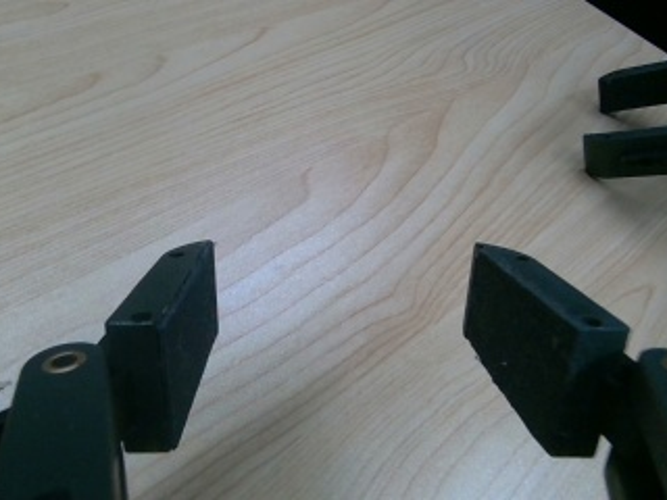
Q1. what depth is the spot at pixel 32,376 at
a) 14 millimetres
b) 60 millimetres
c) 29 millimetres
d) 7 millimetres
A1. b)

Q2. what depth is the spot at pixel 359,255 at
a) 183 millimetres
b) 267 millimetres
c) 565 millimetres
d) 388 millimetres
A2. a)

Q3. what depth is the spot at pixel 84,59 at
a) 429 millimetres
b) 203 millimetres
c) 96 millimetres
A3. b)

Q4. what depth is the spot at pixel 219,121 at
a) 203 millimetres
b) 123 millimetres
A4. a)

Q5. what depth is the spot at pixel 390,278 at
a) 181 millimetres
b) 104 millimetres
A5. a)

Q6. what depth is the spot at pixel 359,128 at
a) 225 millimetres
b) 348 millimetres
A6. a)

